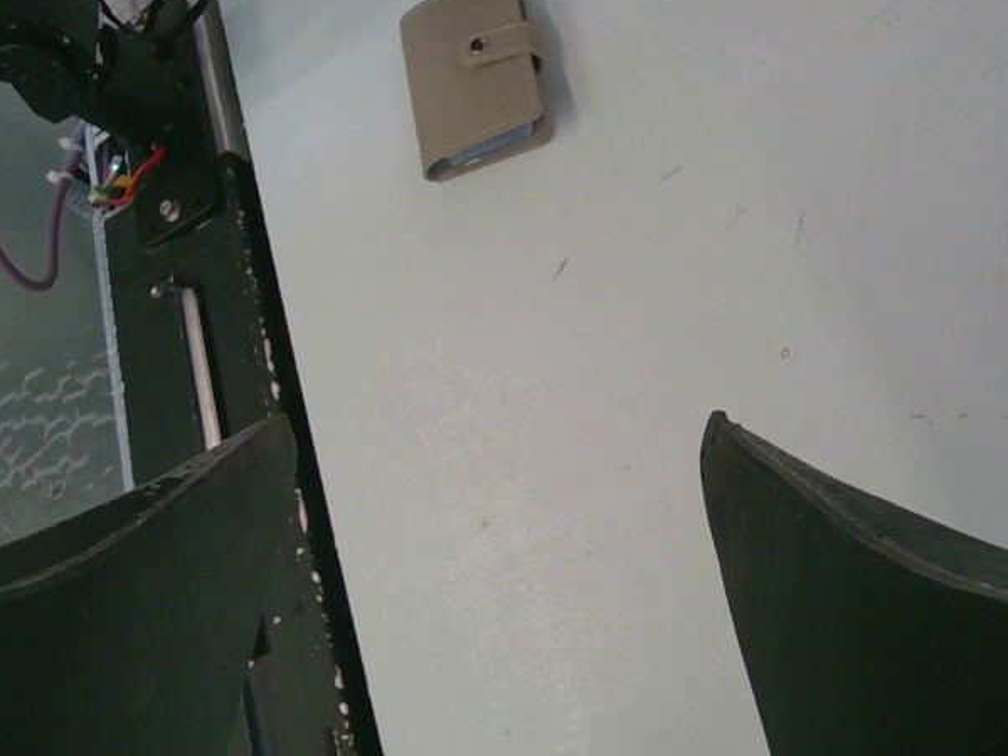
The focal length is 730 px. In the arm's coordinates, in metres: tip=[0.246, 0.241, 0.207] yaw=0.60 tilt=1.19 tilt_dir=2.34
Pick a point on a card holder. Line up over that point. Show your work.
Card holder: at (468, 32)
Spot straight below the gripper: (671, 496)
Error right in the picture ≈ -0.091 m
Error up in the picture ≈ 0.253 m
Picture right, in the arm's axes = (cos(yaw), sin(yaw)) = (cos(0.60), sin(0.60)) = (0.825, 0.565)
Picture up, in the arm's axes = (-sin(yaw), cos(yaw)) = (-0.565, 0.825)
Move = error right · picture right + error up · picture up = -0.091 · (0.825, 0.565) + 0.253 · (-0.565, 0.825) = (-0.218, 0.157) m
Goal = tip + move = (0.246, 0.241) + (-0.218, 0.157) = (0.028, 0.398) m
Distance to move = √((-0.218)² + 0.157²) = 0.269 m
Already lined up (within 0.02 m)? 0.269 ≥ 0.02, so no
